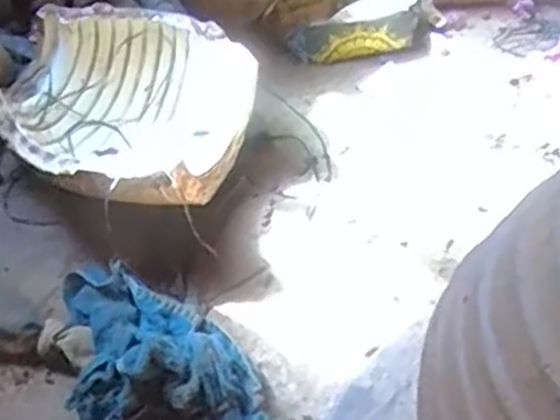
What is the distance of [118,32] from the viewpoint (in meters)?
1.120

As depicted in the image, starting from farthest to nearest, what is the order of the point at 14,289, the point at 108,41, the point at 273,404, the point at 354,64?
the point at 354,64, the point at 108,41, the point at 14,289, the point at 273,404

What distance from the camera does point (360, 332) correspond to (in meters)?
0.992

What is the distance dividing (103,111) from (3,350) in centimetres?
38.7

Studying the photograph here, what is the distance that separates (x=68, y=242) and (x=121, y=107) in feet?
0.746

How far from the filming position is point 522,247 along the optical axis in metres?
0.380

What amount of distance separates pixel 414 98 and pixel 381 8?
0.171 m

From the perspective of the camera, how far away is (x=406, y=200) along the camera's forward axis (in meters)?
1.116

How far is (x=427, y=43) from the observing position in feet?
4.148

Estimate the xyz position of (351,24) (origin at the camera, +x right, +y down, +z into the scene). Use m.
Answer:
(0.113, -0.293, 1.265)

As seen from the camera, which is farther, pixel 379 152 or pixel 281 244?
pixel 379 152

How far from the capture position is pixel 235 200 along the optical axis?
1081 mm

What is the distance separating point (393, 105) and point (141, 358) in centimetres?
58.5

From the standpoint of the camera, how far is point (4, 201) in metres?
1.094

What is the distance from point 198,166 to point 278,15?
342 mm

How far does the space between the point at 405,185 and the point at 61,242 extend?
47.7 centimetres

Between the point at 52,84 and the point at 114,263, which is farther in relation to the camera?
the point at 52,84

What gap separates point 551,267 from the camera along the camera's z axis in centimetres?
35.2

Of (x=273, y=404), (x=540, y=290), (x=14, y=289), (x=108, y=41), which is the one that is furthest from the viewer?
(x=108, y=41)

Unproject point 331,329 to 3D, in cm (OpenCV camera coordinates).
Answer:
(6.3, 14.5, 99.2)

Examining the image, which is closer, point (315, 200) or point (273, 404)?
point (273, 404)

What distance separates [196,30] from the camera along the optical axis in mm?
1096

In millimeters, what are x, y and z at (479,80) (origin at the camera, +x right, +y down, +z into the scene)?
(304, -198, 1236)
